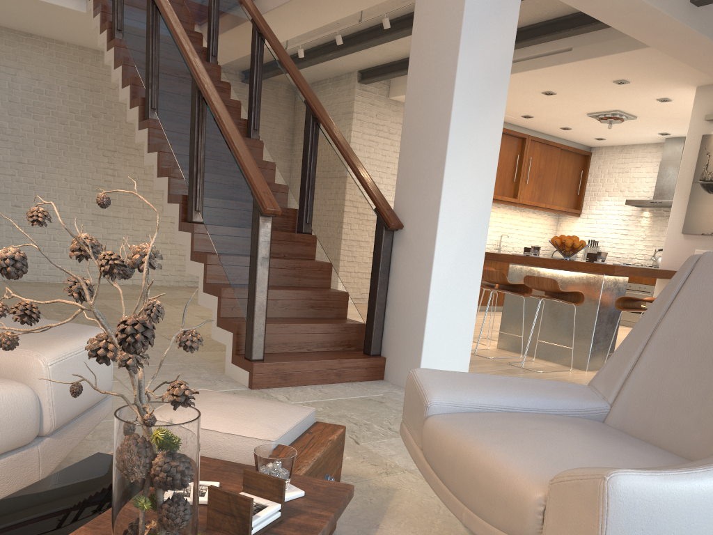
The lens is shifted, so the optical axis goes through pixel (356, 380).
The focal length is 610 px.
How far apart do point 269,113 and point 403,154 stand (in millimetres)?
1819

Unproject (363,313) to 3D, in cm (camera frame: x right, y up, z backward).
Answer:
(5, 46, -422)

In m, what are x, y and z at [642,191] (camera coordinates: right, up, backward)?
(4.55, 3.02, -9.67)

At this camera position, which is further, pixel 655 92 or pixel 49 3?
pixel 655 92

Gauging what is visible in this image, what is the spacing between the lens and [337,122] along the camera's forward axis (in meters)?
8.29

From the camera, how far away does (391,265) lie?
13.3ft

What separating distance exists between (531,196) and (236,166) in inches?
284

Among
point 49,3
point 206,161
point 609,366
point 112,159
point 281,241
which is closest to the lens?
point 609,366

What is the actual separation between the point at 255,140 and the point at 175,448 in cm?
503

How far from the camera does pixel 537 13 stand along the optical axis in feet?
17.9

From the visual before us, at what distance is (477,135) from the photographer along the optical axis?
3.68 m

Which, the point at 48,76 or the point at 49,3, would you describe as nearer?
the point at 49,3

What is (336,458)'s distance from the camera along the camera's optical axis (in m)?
1.83

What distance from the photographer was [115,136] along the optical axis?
25.7 ft

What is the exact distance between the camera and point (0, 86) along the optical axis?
6993mm

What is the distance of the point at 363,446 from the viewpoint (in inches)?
110

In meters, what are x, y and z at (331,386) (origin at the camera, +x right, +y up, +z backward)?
(-0.16, -0.04, -3.84)

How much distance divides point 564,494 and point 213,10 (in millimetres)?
6214

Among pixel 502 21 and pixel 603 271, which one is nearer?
pixel 502 21

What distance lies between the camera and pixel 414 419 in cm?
199

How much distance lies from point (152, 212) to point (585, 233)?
7.11m

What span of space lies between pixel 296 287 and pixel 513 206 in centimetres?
690

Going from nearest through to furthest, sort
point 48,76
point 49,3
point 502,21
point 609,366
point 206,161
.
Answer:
point 609,366, point 502,21, point 206,161, point 49,3, point 48,76
